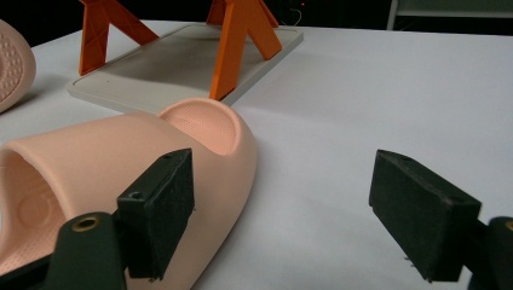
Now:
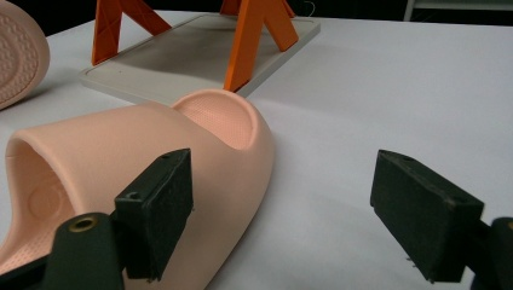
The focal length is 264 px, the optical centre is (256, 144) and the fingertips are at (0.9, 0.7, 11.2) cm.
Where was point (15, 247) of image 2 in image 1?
[4, 254]
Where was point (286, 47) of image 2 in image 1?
[270, 56]
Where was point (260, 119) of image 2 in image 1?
[244, 125]
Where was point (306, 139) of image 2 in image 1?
[290, 144]
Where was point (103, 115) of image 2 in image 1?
[91, 124]
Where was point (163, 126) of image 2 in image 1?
[150, 134]
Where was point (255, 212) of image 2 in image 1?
[239, 214]
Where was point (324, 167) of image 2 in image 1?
[308, 170]
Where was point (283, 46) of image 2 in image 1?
[267, 55]
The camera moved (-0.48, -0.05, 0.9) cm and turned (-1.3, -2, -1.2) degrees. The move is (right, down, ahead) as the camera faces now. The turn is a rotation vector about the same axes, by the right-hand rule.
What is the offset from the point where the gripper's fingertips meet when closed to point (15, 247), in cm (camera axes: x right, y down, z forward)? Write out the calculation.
Match in image 1: (4, 254)
Lens distortion: small
Without the rotation = (4, 254) rotated by (1.3, 2, 1.2) degrees = (21, 239)
Shift in y = 239 - 247 = -8 px, too small to triangulate
Depth: about 13.0 cm
Right of the camera = (x - centre x) * depth / focal length = (15 - 256) * 13.0 / 264 = -11.9 cm
Down from the camera = (y - centre y) * depth / focal length = (247 - 144) * 13.0 / 264 = 5.1 cm
Offset = (right, down, depth) - fingertips = (-11.9, 5.1, 13.0) - (0.9, 0.7, 11.2) = (-12.8, 4.4, 1.8) cm
Between the fingers? no
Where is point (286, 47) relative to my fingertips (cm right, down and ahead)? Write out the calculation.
Match in image 1: (270, 56)
Lens distortion: small
Without the rotation = (270, 56) rotated by (1.3, 2, 1.2) degrees = (281, 49)
Shift in x = 281 - 286 = -5 px, too small to triangulate
Depth: about 30.6 cm
Right of the camera = (x - centre x) * depth / focal length = (286 - 256) * 30.6 / 264 = 3.5 cm
Down from the camera = (y - centre y) * depth / focal length = (47 - 144) * 30.6 / 264 = -11.2 cm
Offset = (right, down, depth) - fingertips = (3.5, -11.2, 30.6) - (0.9, 0.7, 11.2) = (2.6, -11.9, 19.4) cm
Between the fingers? no
